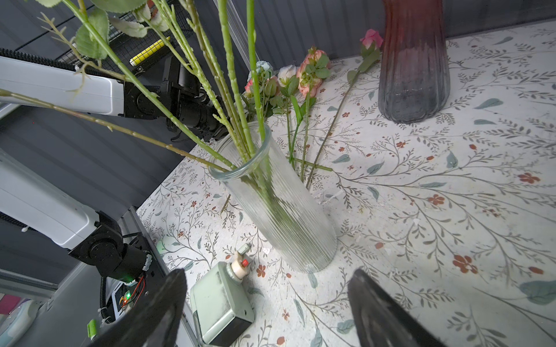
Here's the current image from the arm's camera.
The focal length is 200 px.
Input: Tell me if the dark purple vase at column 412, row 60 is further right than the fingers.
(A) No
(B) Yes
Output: B
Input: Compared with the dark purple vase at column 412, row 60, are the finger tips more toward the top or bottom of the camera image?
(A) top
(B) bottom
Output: B
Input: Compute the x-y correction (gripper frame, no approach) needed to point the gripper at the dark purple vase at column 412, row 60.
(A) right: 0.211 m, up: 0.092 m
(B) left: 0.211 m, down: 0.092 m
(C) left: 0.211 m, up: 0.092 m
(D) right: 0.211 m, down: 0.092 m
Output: A
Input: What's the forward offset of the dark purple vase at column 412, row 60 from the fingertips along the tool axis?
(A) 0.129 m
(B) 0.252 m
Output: B
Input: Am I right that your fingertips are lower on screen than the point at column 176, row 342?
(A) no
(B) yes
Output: A
